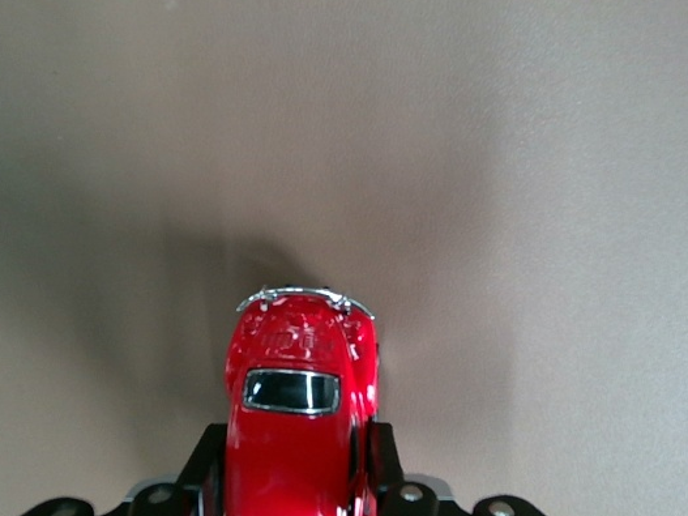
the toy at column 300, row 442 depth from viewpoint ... 13.1 cm
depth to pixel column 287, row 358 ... 13.3 cm
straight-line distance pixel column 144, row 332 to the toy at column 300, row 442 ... 7.0 cm
